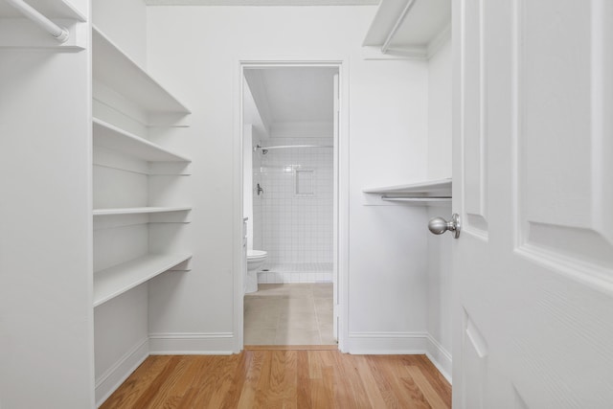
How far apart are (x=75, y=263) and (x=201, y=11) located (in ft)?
5.90

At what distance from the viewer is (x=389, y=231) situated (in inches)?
83.2

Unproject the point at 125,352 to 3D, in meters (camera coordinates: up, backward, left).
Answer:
(-0.87, -1.81, 1.06)

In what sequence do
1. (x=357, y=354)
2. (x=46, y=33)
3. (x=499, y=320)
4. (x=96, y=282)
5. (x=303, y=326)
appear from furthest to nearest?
(x=303, y=326)
(x=357, y=354)
(x=96, y=282)
(x=46, y=33)
(x=499, y=320)

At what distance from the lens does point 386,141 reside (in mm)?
2119

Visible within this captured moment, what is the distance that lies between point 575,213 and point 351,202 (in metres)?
1.81

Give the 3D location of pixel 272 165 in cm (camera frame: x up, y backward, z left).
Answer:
(60, -468, 52)

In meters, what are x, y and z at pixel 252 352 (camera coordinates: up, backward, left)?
(-1.00, -2.08, 0.37)

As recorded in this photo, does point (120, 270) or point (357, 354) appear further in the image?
point (357, 354)

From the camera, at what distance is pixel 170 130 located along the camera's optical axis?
6.83 feet

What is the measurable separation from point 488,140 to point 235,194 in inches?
69.6

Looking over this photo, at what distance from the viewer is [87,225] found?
1110mm

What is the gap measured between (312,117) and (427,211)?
2784mm

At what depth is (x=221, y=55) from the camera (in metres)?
2.09

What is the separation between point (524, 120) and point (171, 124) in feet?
6.91

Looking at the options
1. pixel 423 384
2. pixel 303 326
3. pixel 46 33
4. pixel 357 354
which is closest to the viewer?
pixel 46 33

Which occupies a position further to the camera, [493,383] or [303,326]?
[303,326]

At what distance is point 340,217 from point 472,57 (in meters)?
1.63

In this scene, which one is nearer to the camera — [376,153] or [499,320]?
[499,320]

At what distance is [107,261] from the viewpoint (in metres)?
1.65

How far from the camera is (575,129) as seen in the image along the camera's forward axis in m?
0.31

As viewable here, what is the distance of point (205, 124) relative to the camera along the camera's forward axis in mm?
2092

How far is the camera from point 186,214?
2.09 m
